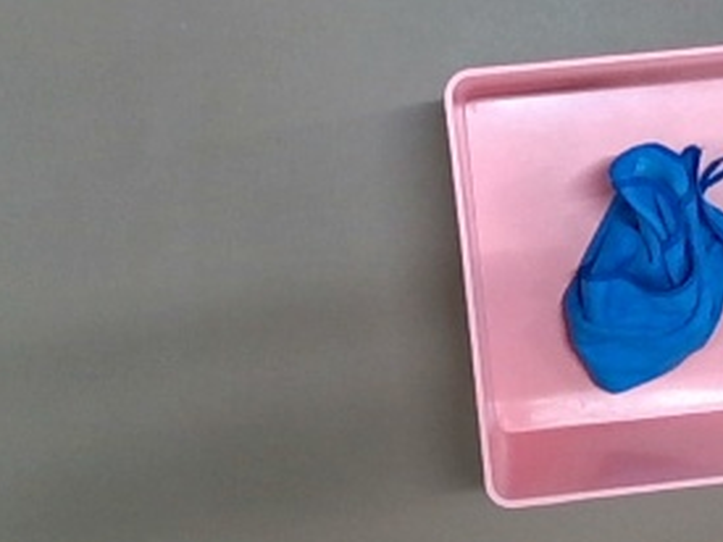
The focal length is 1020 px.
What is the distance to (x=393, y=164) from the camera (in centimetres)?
63.3

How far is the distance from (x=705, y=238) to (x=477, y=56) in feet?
0.584

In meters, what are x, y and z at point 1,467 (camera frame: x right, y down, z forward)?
(-0.227, 0.124, 0.685)

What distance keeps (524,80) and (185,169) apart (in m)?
0.218

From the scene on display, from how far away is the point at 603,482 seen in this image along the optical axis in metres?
0.574

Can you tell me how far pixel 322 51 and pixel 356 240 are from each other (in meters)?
0.119

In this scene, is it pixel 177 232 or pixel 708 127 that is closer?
pixel 708 127

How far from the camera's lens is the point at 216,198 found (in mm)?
647

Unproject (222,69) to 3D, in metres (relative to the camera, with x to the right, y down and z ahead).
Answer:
(-0.085, -0.124, 0.634)

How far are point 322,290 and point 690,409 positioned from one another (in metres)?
0.246

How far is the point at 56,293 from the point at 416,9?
287 mm

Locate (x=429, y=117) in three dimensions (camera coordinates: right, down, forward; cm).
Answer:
(4.3, -9.5, 62.6)

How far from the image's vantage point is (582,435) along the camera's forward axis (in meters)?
0.635

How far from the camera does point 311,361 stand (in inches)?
25.81

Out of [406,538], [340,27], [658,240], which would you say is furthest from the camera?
[406,538]

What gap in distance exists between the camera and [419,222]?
636mm

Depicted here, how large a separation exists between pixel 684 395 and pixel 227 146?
1.078 feet

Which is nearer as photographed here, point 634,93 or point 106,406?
point 634,93

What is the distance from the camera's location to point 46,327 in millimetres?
669

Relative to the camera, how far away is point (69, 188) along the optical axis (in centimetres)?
65.5

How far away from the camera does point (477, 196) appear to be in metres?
0.631

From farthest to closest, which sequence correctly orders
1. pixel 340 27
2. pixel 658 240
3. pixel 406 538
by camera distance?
pixel 406 538, pixel 340 27, pixel 658 240

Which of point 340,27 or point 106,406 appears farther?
point 106,406
